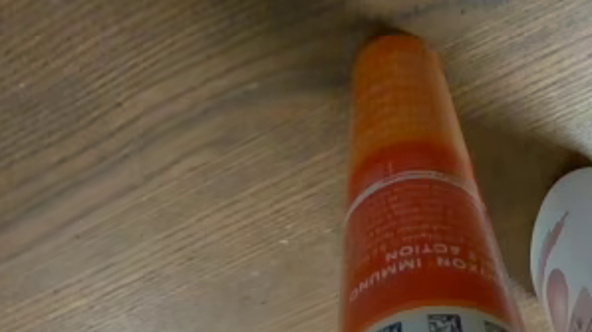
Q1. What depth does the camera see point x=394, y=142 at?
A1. About 123 millimeters.

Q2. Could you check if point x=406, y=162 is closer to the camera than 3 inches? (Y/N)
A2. N.

